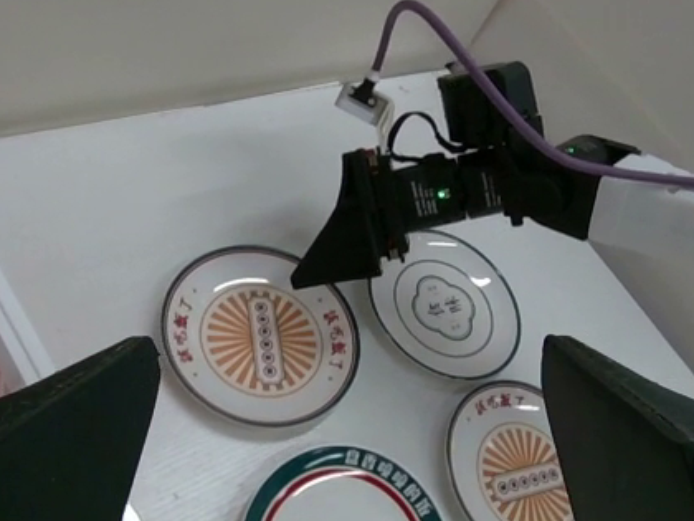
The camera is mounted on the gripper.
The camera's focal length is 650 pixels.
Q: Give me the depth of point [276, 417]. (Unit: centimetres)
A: 54
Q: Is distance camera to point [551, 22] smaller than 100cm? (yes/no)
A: yes
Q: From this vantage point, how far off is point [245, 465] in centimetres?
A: 51
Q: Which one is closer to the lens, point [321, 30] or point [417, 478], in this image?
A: point [417, 478]
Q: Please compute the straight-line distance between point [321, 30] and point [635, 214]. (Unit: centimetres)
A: 44
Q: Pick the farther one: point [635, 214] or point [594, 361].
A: point [635, 214]
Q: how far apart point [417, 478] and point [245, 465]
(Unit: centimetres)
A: 15
